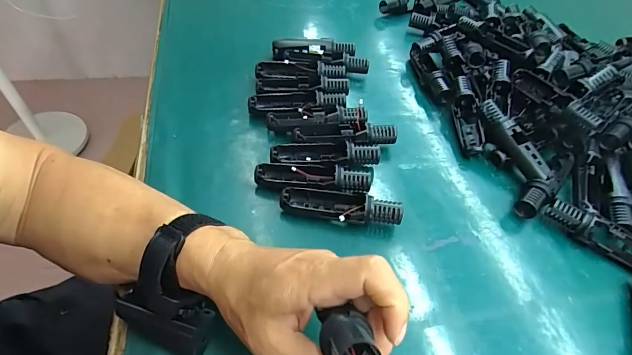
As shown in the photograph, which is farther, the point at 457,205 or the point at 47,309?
the point at 47,309

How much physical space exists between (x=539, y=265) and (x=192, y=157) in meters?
0.384

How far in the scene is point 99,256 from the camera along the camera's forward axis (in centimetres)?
29.2

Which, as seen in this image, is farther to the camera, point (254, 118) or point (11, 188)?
point (254, 118)

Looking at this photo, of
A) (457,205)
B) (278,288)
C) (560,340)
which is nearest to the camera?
(278,288)

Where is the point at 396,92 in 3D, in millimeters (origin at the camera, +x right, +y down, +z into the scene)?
(115, -121, 533)

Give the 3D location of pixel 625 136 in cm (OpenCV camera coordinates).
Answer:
(37.5, -5.0, 45.3)

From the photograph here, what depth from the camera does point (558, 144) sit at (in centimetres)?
46.9

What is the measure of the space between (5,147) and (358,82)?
0.421 metres

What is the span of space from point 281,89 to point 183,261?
0.288m

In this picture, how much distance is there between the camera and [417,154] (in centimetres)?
45.8

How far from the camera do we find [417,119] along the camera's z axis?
1.652 ft

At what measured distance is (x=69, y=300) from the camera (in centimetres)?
49.3

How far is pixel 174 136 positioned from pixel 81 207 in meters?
0.166

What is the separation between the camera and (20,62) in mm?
1556

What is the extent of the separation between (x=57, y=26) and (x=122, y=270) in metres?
1.658

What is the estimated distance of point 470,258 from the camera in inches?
14.74

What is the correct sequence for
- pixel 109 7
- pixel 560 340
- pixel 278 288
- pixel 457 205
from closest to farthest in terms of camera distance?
1. pixel 278 288
2. pixel 560 340
3. pixel 457 205
4. pixel 109 7

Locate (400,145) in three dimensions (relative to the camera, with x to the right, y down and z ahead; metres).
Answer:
(0.105, -0.040, 0.465)

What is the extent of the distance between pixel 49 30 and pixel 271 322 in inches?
70.96

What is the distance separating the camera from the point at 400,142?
0.467 metres

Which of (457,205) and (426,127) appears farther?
(426,127)

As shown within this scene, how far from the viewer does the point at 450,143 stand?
0.485m
